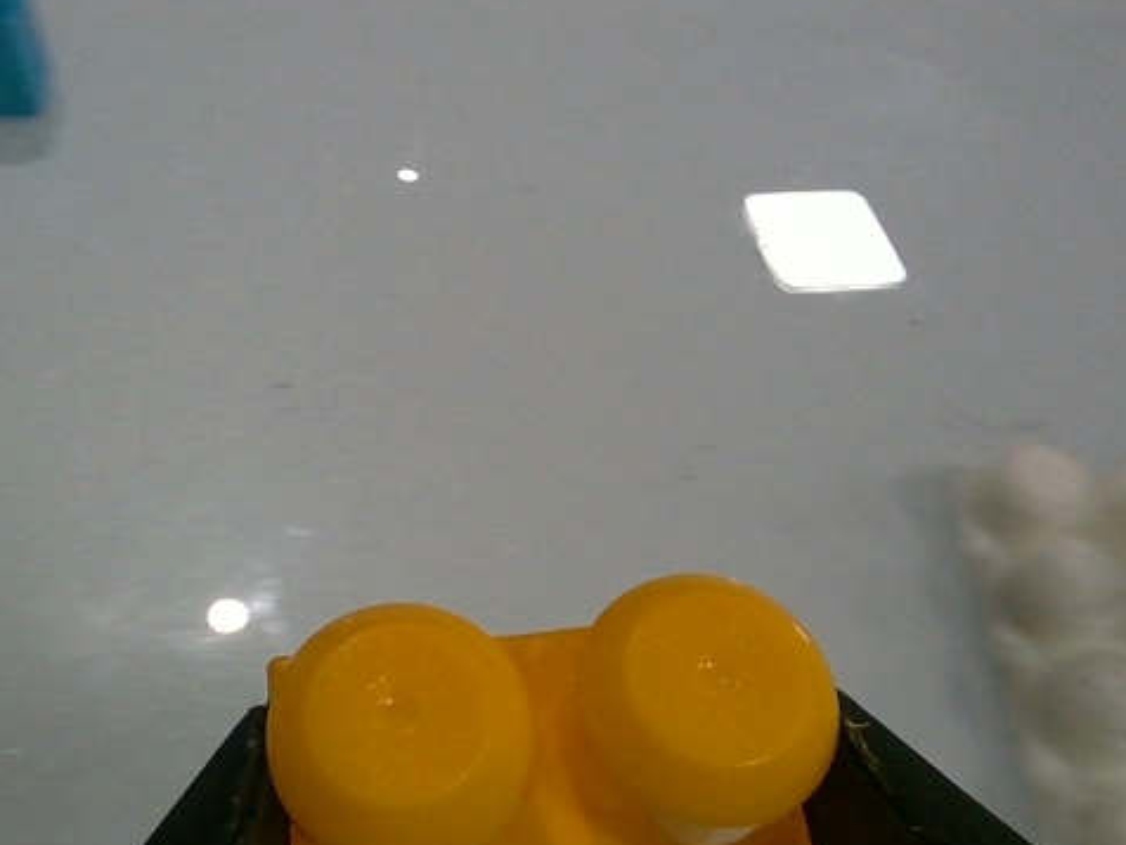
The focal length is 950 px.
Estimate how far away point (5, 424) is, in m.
0.280
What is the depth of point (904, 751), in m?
0.088
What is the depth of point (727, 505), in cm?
28.1
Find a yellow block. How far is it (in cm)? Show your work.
Position in the image: (476, 784)
Endpoints: (277, 790), (835, 730)
Apparent span = √((835 − 277)² + (790 − 730)²) = 561 px
True span ≈ 5.1 cm
Depth = focal length × true span ÷ apparent span = 950 × 5.1 ÷ 561 = 8.6 cm
